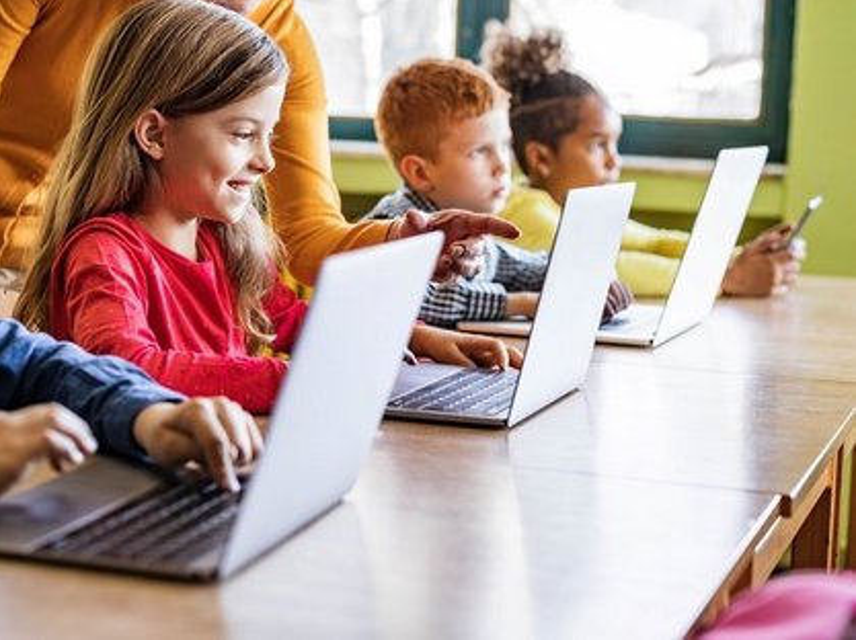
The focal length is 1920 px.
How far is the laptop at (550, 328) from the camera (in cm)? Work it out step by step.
Endpoints: (632, 182), (399, 417)
Physical size ≈ 32.1 cm
Size in pixels = √((632 − 399)² + (417 − 182)²) = 331 px
Distance from the camera = focal length × physical size / size in pixels = 1920 × 32.1 / 331 = 186.2 cm
